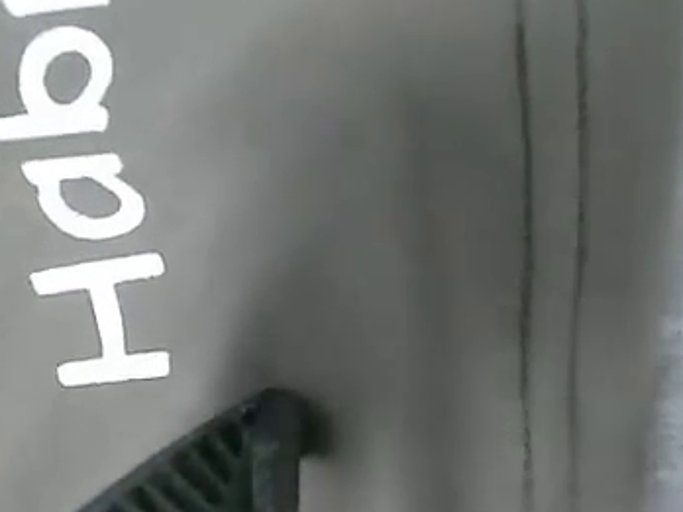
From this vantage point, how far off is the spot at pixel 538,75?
Its depth is about 0.117 metres.
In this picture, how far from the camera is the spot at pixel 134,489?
Depth: 0.104 metres.
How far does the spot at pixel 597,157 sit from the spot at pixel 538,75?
I get 0.014 metres.
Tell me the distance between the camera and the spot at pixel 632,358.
0.129 metres.
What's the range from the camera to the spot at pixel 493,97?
About 0.118 metres.
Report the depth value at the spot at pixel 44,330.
It's about 0.129 metres away.
